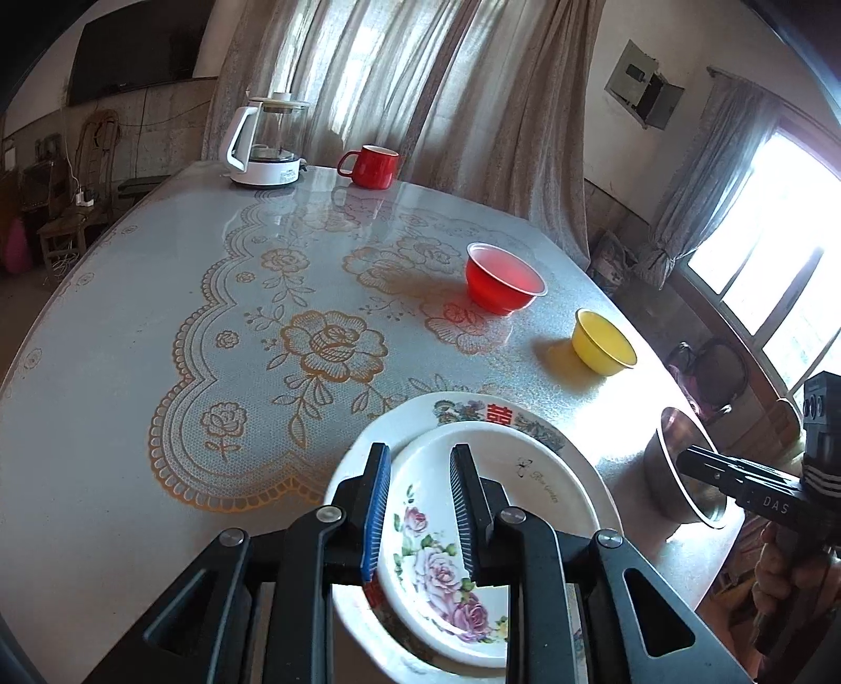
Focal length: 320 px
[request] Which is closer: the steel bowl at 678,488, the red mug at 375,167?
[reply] steel bowl
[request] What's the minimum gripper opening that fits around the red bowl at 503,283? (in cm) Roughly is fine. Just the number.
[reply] 9
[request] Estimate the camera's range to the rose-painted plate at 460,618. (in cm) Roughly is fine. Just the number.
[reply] 13
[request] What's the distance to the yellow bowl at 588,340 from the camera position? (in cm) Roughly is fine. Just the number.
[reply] 37
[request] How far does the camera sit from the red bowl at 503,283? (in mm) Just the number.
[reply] 347
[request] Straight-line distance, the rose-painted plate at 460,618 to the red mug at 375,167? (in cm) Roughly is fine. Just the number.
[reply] 70
